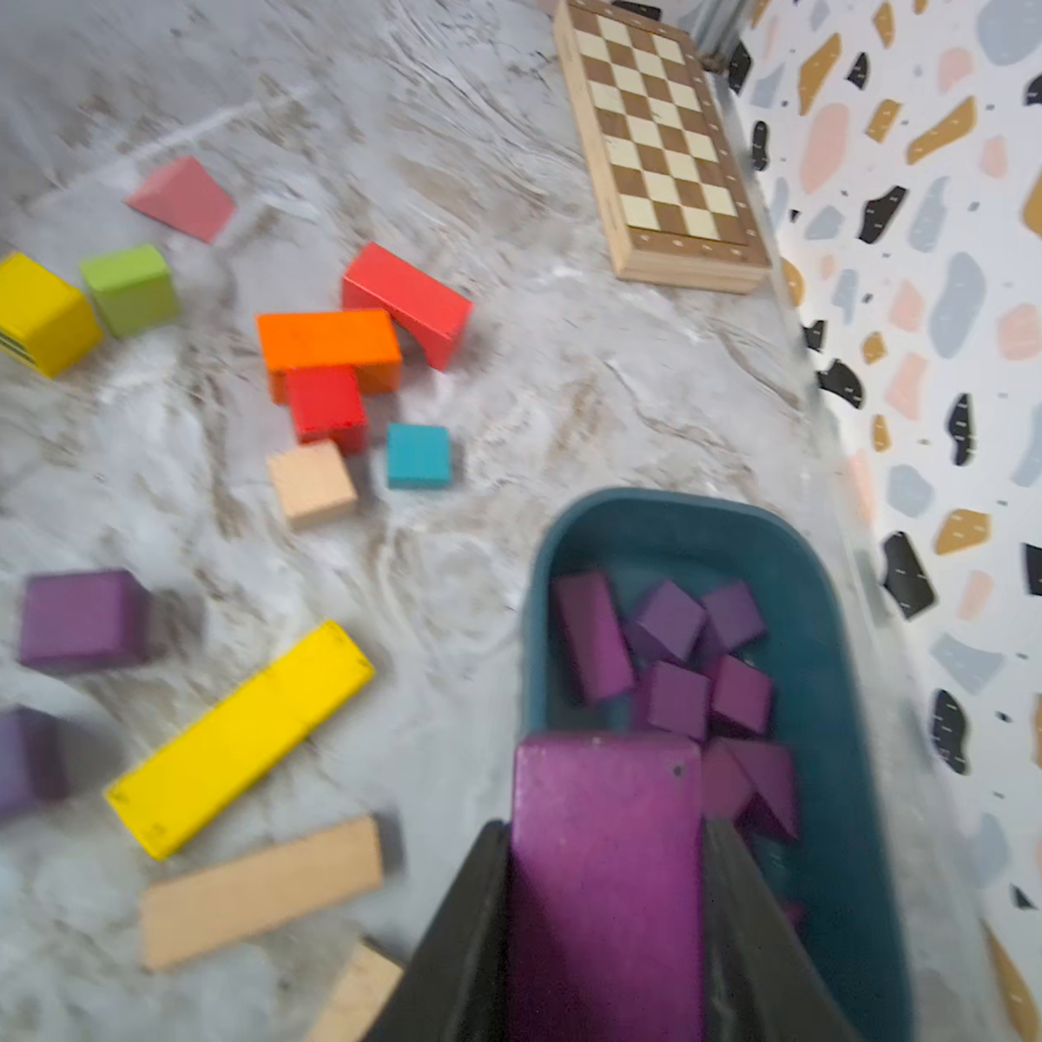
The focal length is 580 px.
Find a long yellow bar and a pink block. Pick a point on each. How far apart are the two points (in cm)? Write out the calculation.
Long yellow bar: pixel (199, 772), depth ≈ 21.2 cm
Pink block: pixel (181, 197), depth ≈ 28.8 cm
Gap across the image ≈ 24.2 cm
Depth gap = 28.8 - 21.2 = 7.6 cm
Distance = sqrt(gap across the image^2 + depth gap^2) = sqrt(24.2^2 + 7.6^2) = 25.4 cm
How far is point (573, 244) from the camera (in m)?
0.41
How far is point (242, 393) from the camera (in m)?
0.28
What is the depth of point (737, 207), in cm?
44.5
